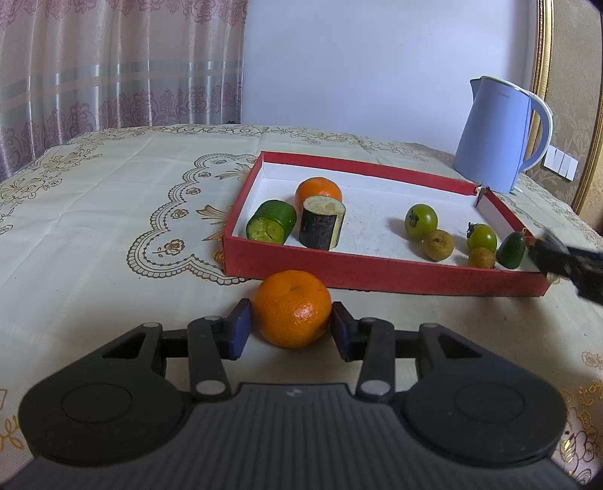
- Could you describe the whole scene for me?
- A table is covered with a cream cloth decorated with gold floral patterns, and a red-rimmed white tray on it holds an orange fruit, cut vegetable pieces and small green and brownish round items. A blue pitcher stands behind the tray, with a patterned curtain and a pale wall in the background. In the foreground, a black gripper has an orange citrus fruit between its fingers.
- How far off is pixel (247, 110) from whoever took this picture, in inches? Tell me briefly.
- Roughly 48.7in.
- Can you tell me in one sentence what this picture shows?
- A black gripper holds an orange citrus fruit over a table with a patterned cloth, in front of a red-rimmed tray of fruit and vegetable pieces.
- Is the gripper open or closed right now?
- It is partly open, with its fingers closed around an orange fruit.
